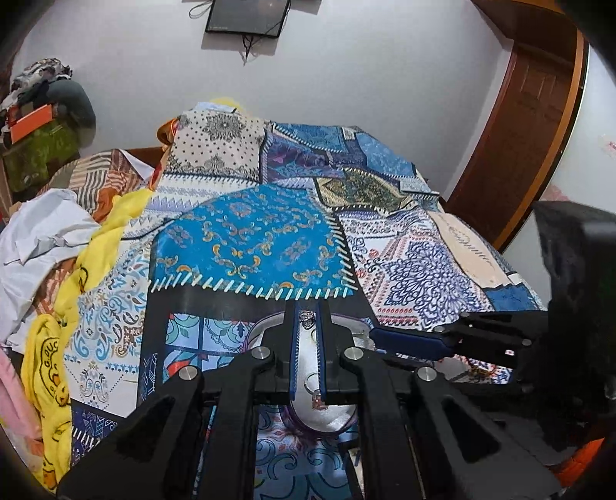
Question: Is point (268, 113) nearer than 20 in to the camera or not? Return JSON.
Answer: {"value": false}

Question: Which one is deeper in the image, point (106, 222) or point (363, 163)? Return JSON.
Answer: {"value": "point (363, 163)"}

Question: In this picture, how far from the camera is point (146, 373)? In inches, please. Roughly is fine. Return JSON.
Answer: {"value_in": 5}

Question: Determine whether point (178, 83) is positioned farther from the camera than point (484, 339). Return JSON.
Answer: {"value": true}

